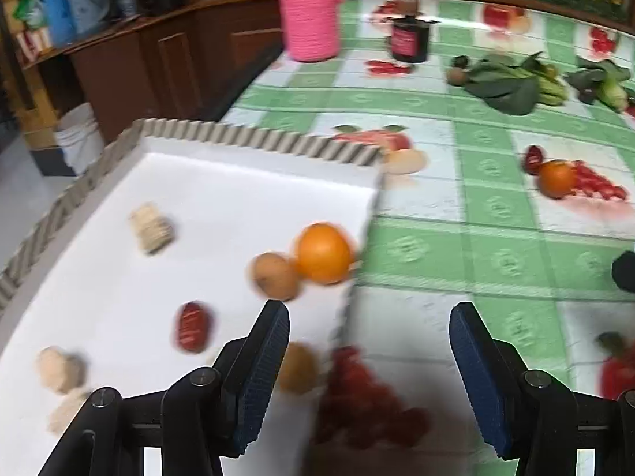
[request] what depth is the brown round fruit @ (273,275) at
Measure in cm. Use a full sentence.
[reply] The brown round fruit @ (273,275) sits 18.1 centimetres from the camera.
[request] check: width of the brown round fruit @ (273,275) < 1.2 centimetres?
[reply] no
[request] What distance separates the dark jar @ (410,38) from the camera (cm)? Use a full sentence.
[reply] From the lens, the dark jar @ (410,38) is about 43.4 centimetres away.
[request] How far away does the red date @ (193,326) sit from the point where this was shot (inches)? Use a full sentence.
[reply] Measured from the camera, the red date @ (193,326) is 6.5 inches away.
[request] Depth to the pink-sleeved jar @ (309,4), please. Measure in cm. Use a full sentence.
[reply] The camera sees the pink-sleeved jar @ (309,4) at a depth of 39.4 centimetres.
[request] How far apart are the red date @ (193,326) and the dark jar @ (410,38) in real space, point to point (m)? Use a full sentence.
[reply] The real-world distance between the red date @ (193,326) and the dark jar @ (410,38) is approximately 0.434 metres.
